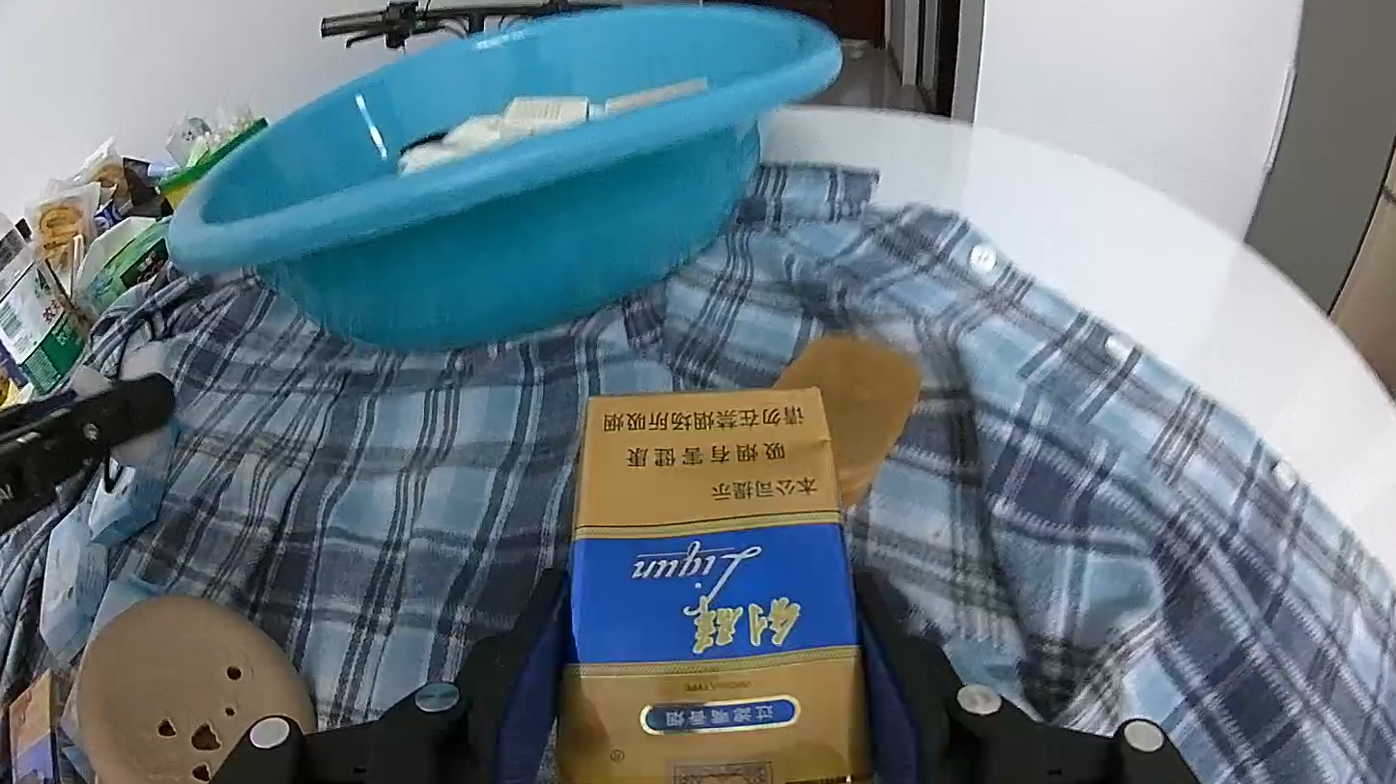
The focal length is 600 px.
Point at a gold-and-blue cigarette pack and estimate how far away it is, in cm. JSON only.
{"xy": [711, 689], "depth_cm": 9.6}
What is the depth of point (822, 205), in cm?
30.0
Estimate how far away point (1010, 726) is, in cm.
6.8
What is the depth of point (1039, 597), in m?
0.136
